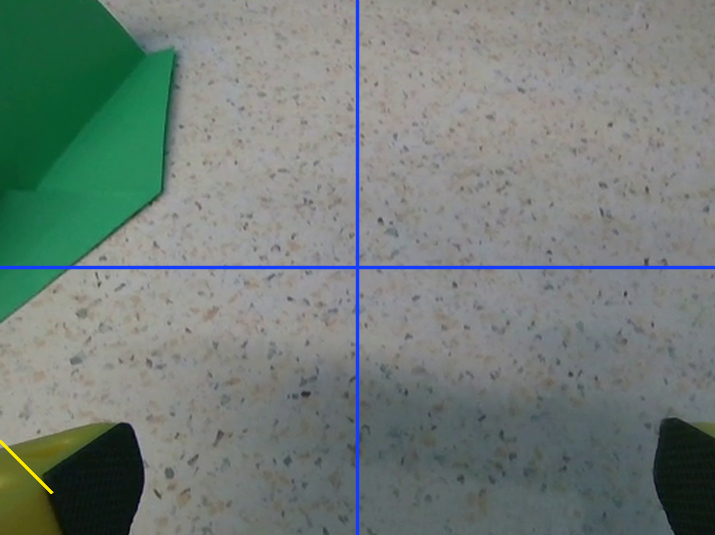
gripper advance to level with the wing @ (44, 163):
141 millimeters
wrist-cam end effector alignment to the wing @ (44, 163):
142 millimeters to the left; 8 millimeters up
